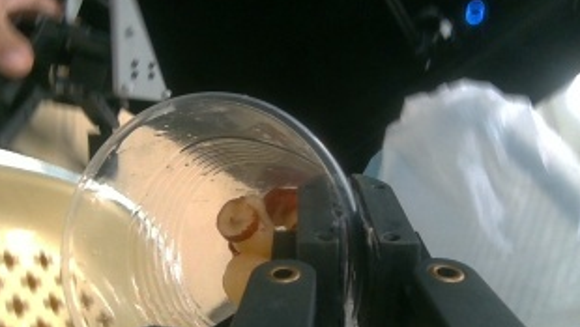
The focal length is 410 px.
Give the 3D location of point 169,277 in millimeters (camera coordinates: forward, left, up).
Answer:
(162, 48, -46)

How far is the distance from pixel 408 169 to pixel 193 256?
92mm

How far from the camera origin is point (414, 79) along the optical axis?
1364 millimetres

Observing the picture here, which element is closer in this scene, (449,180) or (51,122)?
(449,180)

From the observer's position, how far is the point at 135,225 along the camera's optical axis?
0.529 ft

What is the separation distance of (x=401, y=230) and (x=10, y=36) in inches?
10.34

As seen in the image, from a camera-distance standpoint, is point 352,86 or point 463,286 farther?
point 352,86

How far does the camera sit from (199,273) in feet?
0.528

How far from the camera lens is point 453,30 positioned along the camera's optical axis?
130.6cm

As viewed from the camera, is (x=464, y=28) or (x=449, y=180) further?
(x=464, y=28)

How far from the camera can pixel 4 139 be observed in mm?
252

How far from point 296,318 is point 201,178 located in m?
0.109

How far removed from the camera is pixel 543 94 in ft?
3.876

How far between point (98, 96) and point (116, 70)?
0.270ft

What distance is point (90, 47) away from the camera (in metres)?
0.261

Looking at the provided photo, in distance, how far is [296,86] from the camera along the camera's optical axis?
53.86 inches

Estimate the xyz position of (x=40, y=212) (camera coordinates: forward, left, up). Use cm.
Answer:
(15.5, 9.4, -1.8)

